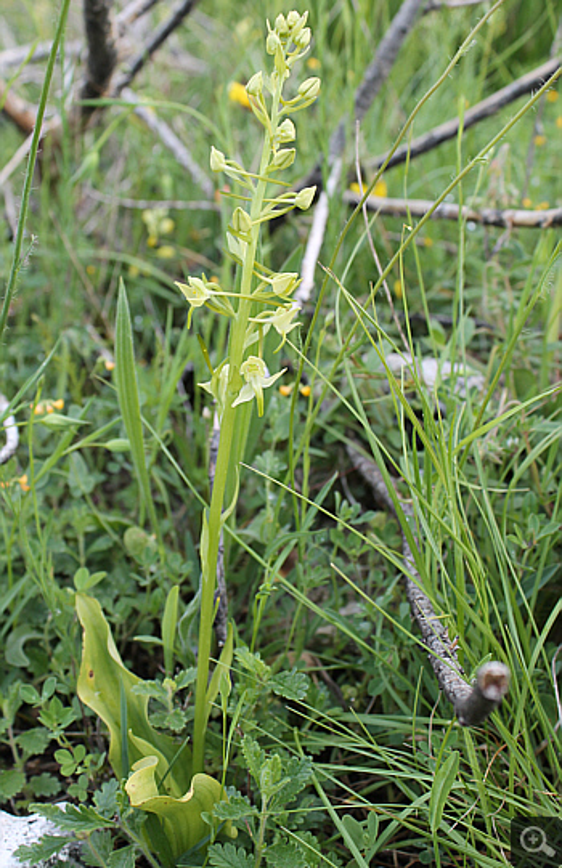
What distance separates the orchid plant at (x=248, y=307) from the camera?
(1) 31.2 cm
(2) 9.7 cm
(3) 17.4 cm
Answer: (1) 31.2 cm
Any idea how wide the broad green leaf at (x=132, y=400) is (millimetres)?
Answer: 10 mm
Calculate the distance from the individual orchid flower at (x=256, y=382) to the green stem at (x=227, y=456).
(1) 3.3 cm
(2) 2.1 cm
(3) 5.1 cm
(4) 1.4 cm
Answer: (1) 3.3 cm
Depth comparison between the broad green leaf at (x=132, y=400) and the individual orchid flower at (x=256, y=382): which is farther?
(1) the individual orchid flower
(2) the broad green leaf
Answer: (2) the broad green leaf
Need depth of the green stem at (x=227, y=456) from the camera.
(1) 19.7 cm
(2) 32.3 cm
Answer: (2) 32.3 cm
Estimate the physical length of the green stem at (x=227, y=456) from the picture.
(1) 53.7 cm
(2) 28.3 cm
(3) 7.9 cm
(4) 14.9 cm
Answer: (2) 28.3 cm
